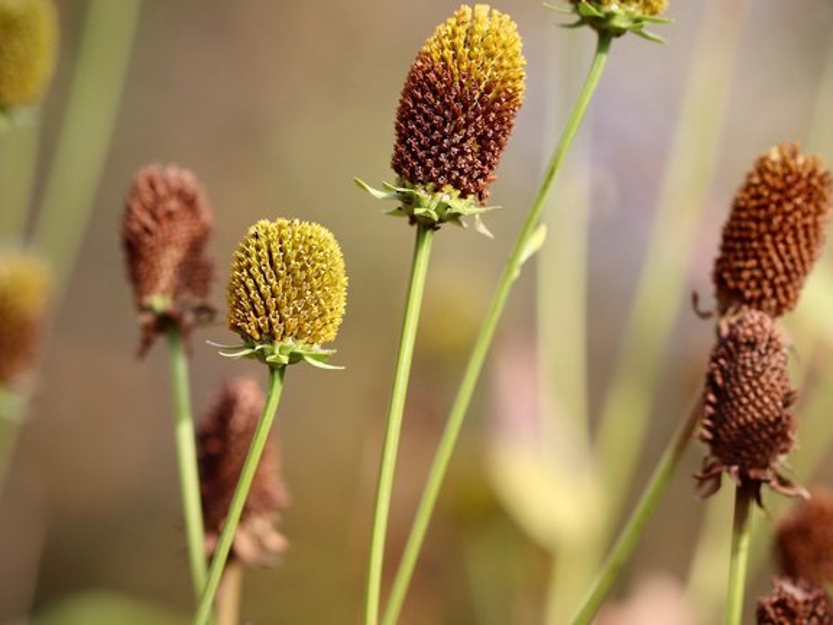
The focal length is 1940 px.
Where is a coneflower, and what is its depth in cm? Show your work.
Position in the image: (774, 232)
Edges: (745, 307), (803, 155)
Apparent size = √((803 - 745)² + (307 - 155)²) = 163 px
Actual size ≈ 2.2 cm
Distance from the camera = focal length · actual size / apparent size = 1940 · 2.2 / 163 = 26.2 cm
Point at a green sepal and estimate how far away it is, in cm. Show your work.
Position in the image: (431, 206)
Edges: (356, 185), (498, 207)
Apparent size = √((498 - 356)² + (207 - 185)²) = 144 px
Actual size ≈ 1.8 cm
Distance from the camera = focal length · actual size / apparent size = 1940 · 1.8 / 144 = 24.2 cm
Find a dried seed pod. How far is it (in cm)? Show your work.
Position in the image: (227, 469)
Edges: (226, 384), (255, 564)
Apparent size = √((255 - 226)² + (564 - 384)²) = 182 px
Actual size ≈ 2.7 cm
Distance from the camera = focal length · actual size / apparent size = 1940 · 2.7 / 182 = 28.8 cm
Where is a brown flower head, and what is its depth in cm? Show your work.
Position in the image: (168, 249)
Edges: (165, 165), (169, 326)
Apparent size = √((169 - 165)² + (326 - 165)²) = 161 px
Actual size ≈ 2.3 cm
Distance from the camera = focal length · actual size / apparent size = 1940 · 2.3 / 161 = 27.7 cm
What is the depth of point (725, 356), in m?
0.251
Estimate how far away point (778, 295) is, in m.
0.265
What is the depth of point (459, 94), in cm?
24.1
